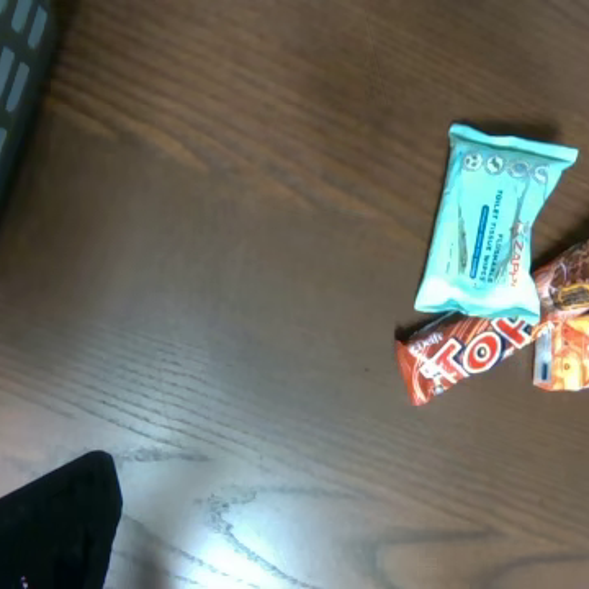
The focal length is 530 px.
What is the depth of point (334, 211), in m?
0.365
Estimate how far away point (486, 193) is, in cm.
34.8
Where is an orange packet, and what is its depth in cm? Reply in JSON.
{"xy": [588, 344], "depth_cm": 37.1}
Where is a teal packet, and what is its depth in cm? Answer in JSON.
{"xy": [504, 169], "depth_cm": 34.6}
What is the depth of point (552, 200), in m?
0.392
